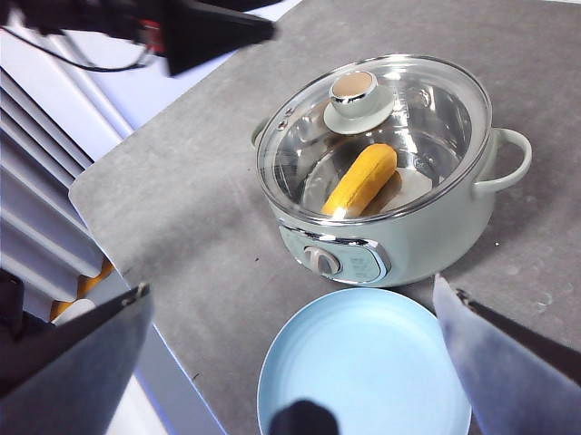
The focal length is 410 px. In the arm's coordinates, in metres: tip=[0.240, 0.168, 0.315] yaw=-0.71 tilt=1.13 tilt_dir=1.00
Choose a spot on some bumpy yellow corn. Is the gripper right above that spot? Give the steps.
Bumpy yellow corn: pixel (374, 167)
Spot straight below the gripper: below the image
Gap right in the image ≈ 0.031 m
Gap up in the image ≈ 0.281 m
Image right, in the arm's axes = (cos(yaw), sin(yaw)) = (cos(-0.71), sin(-0.71)) = (0.758, -0.652)
Image up, in the arm's axes = (-sin(yaw), cos(yaw)) = (0.652, 0.758)
Move = gap right × image right + gap up × image up = 0.031 × (0.758, -0.652) + 0.281 × (0.652, 0.758) = (0.207, 0.193) m
New position = tip + move = (0.240, 0.168) + (0.207, 0.193) = (0.447, 0.361) m
Distance to move = √(0.207² + 0.193²) = 0.283 m
Lined up (within 0.02 m)? 0.283 ≥ 0.02, so no
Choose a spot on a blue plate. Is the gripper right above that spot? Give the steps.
Blue plate: pixel (361, 353)
Spot straight below the gripper: below the image
Gap right in the image ≈ -0.013 m
Gap up in the image ≈ 0.106 m
Image right, in the arm's axes = (cos(yaw), sin(yaw)) = (cos(-0.71), sin(-0.71)) = (0.758, -0.652)
Image up, in the arm's axes = (-sin(yaw), cos(yaw)) = (0.652, 0.758)
Move = gap right × image right + gap up × image up = -0.013 × (0.758, -0.652) + 0.106 × (0.652, 0.758) = (0.059, 0.089) m
New position = tip + move = (0.240, 0.168) + (0.059, 0.089) = (0.299, 0.257) m
Distance to move = √(0.059² + 0.089²) = 0.107 m
Lined up (within 0.02 m)? 0.107 ≥ 0.02, so no
